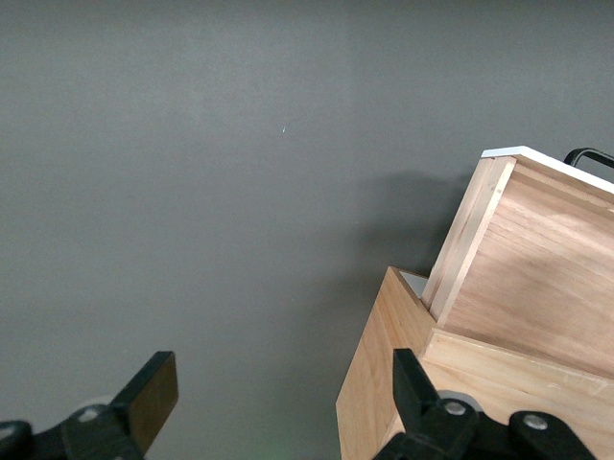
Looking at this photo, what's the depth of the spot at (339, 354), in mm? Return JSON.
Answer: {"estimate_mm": 600}
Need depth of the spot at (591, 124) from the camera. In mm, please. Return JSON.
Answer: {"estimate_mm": 516}
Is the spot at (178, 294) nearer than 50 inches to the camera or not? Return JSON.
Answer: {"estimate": true}
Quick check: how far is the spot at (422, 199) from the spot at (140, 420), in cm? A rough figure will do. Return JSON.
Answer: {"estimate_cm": 49}
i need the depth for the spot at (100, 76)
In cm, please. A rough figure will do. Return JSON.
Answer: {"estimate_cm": 50}
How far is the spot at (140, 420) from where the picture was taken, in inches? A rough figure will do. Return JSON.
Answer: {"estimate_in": 5}
